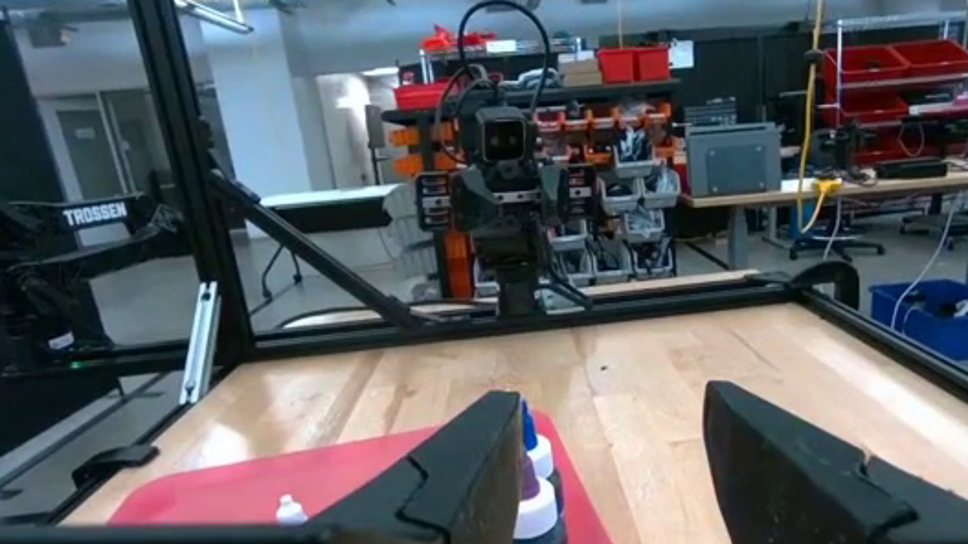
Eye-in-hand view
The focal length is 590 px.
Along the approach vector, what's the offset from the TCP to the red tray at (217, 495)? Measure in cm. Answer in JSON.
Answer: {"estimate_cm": 19.8}
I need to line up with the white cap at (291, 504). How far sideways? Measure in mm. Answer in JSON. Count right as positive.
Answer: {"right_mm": -170}
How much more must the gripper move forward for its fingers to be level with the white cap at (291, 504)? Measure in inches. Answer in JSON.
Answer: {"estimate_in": 7.5}
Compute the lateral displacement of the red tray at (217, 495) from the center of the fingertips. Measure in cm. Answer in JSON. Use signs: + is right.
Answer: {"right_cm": -21.9}
